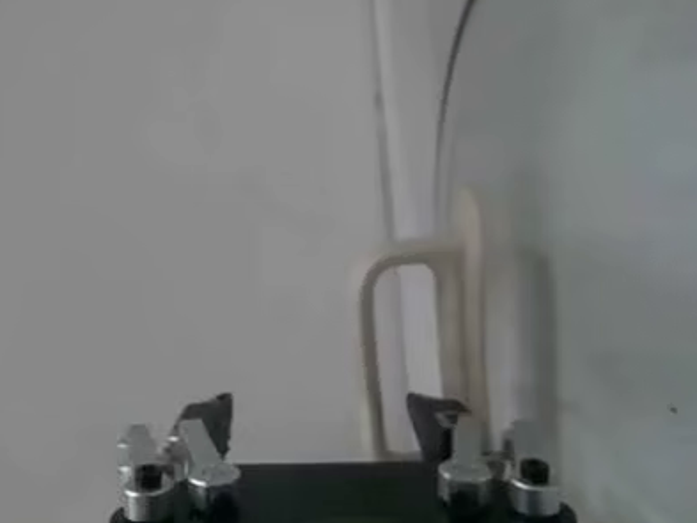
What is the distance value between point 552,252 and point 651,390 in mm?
60

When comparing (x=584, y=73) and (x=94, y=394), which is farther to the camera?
(x=94, y=394)

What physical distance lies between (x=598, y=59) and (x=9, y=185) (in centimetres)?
51.0

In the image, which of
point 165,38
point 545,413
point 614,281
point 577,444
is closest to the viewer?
point 614,281

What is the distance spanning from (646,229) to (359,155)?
39.1 cm

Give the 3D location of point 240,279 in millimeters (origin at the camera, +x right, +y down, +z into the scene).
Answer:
(-102, 17, 535)

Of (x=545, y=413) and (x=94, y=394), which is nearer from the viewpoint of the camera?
(x=545, y=413)

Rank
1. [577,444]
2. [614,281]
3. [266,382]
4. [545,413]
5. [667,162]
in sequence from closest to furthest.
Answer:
[667,162] → [614,281] → [577,444] → [545,413] → [266,382]

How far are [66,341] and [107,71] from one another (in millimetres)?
252

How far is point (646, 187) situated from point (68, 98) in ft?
1.624

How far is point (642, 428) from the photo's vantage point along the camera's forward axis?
167 millimetres

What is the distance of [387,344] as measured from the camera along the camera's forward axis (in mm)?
553

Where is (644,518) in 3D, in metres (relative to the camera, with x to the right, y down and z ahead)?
(0.083, 0.072, 0.170)

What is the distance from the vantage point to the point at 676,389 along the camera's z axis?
0.151 m

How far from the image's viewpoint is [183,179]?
0.520m

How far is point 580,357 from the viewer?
0.648 feet

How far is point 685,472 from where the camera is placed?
151mm

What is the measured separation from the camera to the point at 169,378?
1.775ft

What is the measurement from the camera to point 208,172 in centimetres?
52.1

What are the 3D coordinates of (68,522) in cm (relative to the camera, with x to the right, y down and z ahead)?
(-28.0, 26.1, 55.1)

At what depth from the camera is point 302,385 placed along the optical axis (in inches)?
21.73

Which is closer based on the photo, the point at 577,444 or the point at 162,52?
the point at 577,444

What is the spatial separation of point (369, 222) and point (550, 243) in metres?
0.336
